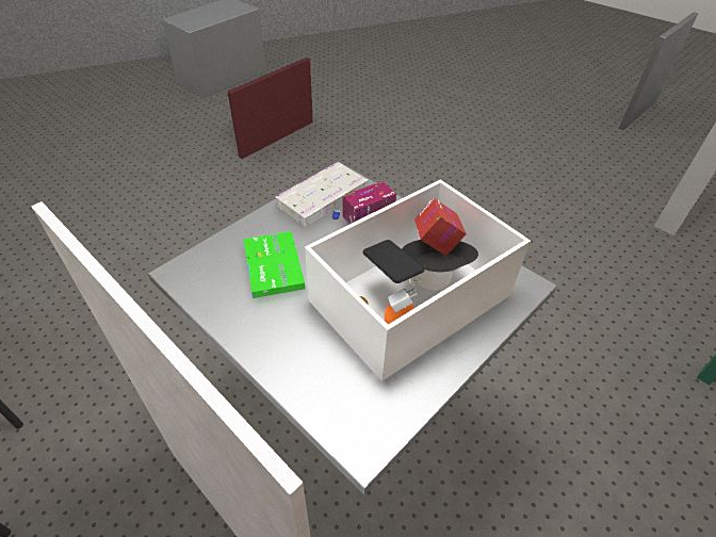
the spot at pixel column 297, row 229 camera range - 1.3 m.
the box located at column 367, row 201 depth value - 1.3 m.
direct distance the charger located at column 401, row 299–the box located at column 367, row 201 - 0.4 m.
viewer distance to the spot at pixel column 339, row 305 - 1.0 m.
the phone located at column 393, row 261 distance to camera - 1.1 m.
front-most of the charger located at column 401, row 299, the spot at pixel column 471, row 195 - The charger located at column 401, row 299.
